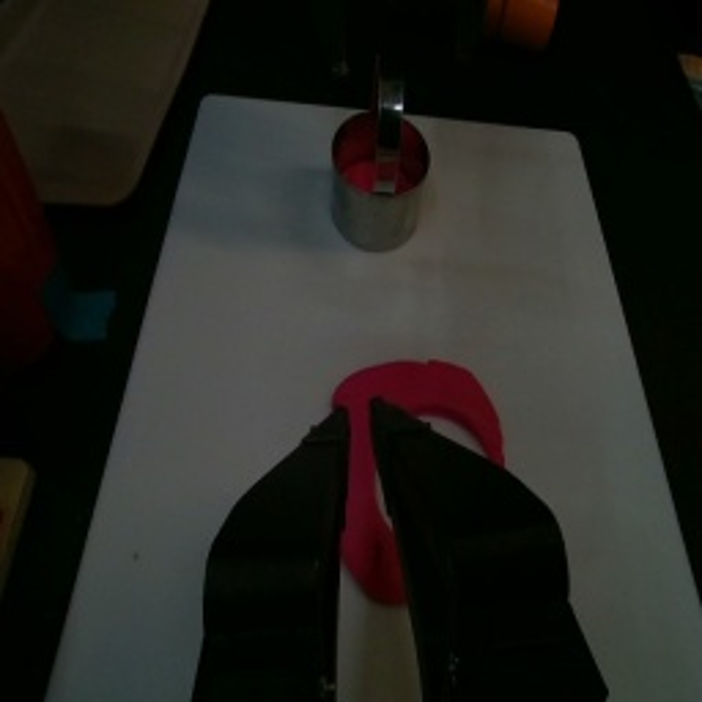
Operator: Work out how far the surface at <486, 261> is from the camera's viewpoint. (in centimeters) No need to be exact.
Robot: ~27 cm
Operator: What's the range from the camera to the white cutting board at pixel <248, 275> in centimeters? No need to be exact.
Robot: ~25 cm
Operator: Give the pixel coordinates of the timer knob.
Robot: not in frame
